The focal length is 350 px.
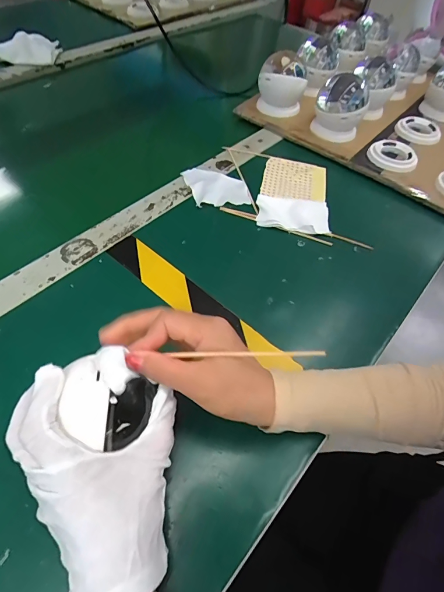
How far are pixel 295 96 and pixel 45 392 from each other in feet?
1.964

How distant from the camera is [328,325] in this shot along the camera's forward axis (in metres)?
0.702

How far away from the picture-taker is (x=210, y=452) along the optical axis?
1.031 feet

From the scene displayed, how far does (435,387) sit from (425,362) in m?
1.680

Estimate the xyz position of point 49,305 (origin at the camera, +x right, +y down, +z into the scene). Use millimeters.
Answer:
(-173, 10, 350)

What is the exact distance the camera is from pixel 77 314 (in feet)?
1.143

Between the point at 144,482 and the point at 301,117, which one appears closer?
the point at 144,482

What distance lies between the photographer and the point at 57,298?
0.356 metres

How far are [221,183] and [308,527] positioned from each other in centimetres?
46.5

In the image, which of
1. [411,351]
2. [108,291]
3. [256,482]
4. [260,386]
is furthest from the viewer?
[411,351]

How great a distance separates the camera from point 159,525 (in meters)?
0.216

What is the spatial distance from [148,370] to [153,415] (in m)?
0.031

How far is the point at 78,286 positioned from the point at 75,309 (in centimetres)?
2.9

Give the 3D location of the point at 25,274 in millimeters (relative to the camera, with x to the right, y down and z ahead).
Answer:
(-209, -23, 373)

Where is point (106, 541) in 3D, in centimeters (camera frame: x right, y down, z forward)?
(-6.5, 13.8, 19.6)

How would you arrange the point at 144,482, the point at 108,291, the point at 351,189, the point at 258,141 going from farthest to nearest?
the point at 258,141 → the point at 351,189 → the point at 108,291 → the point at 144,482

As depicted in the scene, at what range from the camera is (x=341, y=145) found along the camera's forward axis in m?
0.571

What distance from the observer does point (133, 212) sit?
0.443 metres

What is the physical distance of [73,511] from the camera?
0.198 m

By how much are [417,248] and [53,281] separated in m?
0.511

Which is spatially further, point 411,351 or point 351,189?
point 411,351

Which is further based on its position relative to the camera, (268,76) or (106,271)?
(268,76)

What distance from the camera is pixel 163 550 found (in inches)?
8.39
